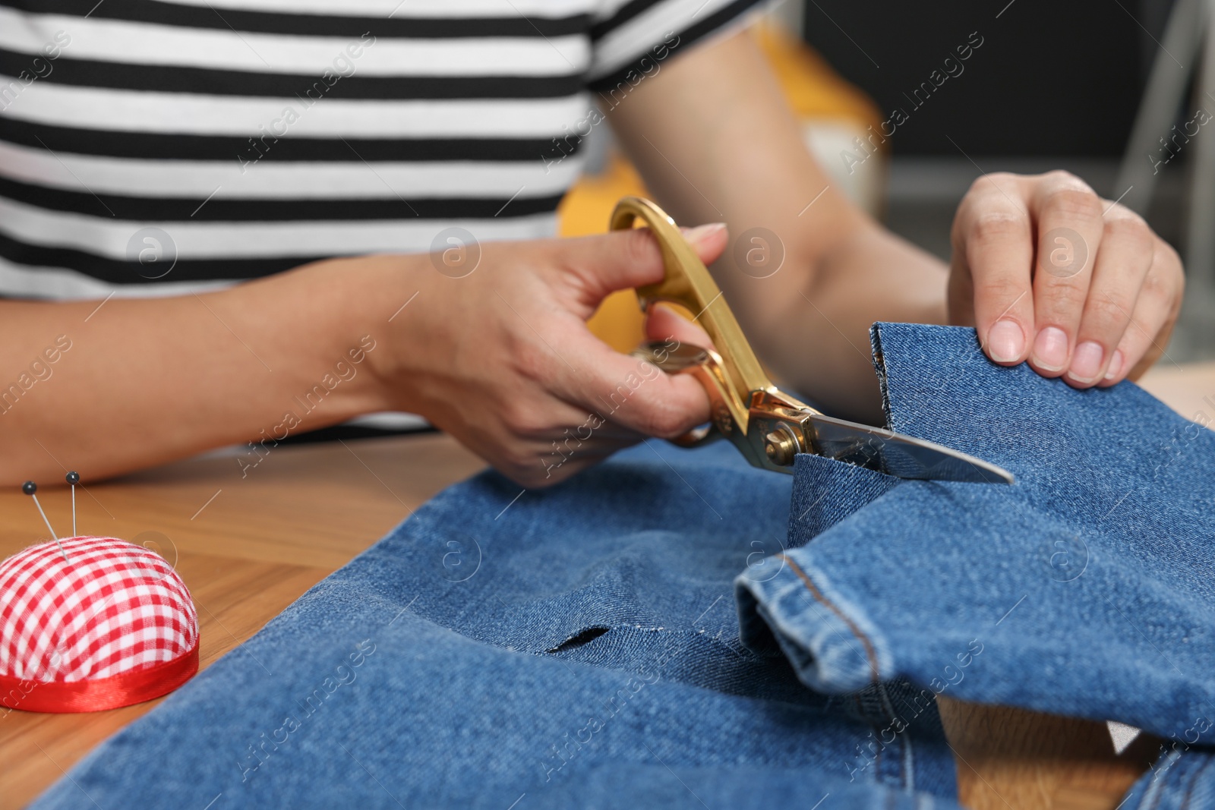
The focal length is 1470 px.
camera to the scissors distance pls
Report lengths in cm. Somewhere near 62.7 centimeters.
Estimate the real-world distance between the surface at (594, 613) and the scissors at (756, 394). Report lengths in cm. My estimate is 12.6 centimeters.
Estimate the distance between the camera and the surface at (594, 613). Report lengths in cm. The camera is 56.2 centimeters from the surface at (594, 613).
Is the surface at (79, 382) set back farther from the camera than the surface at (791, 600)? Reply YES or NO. YES
